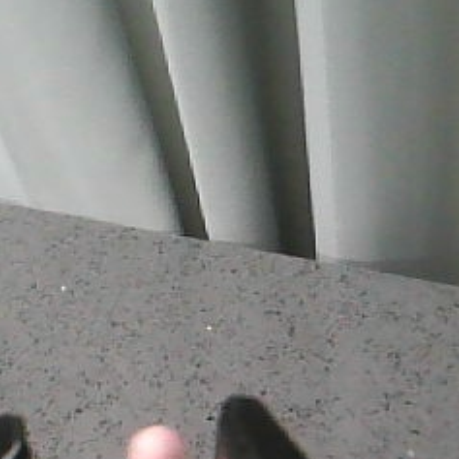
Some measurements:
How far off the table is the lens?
0.325 m.
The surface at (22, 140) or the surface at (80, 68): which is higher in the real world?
The surface at (80, 68).
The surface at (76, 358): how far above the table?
0.000 m.
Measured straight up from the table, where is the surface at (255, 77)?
0.087 m.
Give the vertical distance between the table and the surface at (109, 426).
0.000 m.
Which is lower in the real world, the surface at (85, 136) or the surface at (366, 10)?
The surface at (85, 136).
